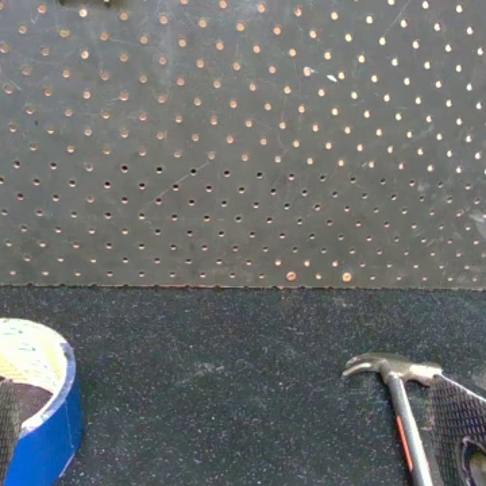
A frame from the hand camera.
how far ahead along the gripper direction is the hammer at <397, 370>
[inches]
6.2 in
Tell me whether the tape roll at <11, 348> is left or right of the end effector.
Left
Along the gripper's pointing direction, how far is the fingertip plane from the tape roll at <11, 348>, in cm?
12.3 cm
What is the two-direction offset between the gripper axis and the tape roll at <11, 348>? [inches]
Left by 5.0 in; down by 4.0 in
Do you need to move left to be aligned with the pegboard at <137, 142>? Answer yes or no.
Yes
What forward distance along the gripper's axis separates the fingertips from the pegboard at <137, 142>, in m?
0.243 m
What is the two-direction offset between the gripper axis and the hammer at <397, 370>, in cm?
Right by 11.7 cm; down by 14.5 cm
